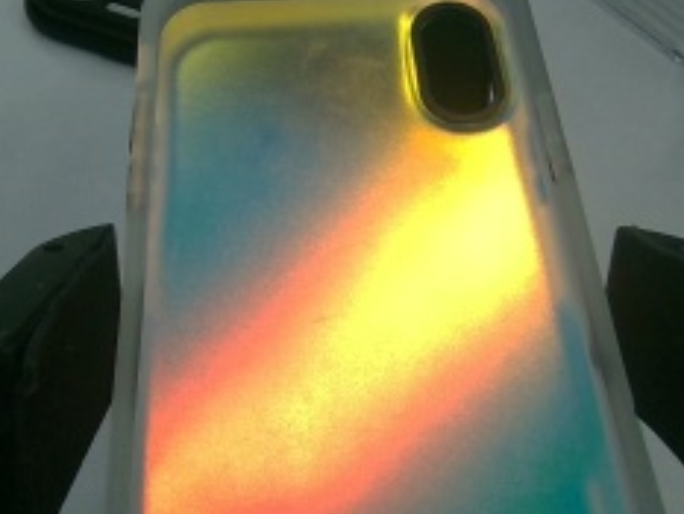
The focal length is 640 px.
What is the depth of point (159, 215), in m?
0.093
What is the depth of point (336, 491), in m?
0.077
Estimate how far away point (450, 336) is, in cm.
8.5
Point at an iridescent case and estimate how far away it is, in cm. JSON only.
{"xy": [377, 453], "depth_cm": 7.9}
